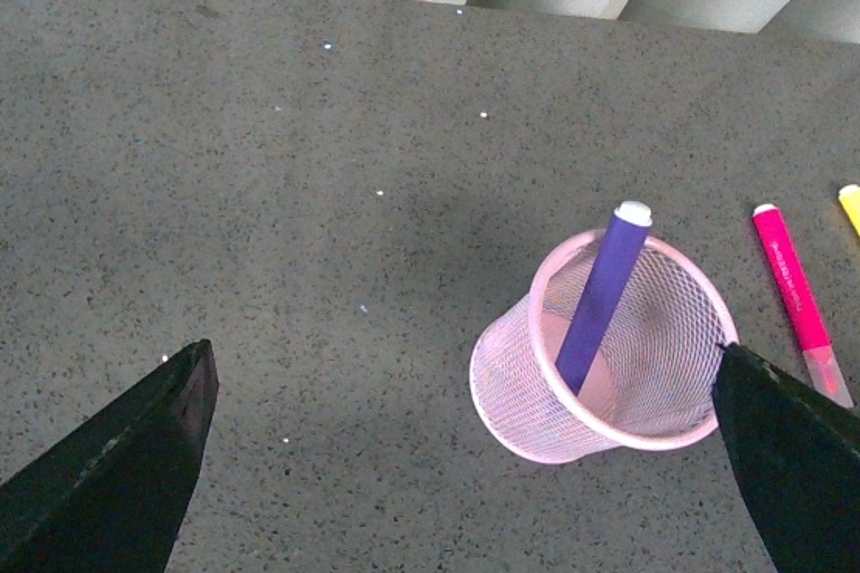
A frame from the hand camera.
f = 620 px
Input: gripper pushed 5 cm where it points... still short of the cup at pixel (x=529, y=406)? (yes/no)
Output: yes
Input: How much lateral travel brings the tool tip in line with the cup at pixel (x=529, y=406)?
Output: right: 42 mm
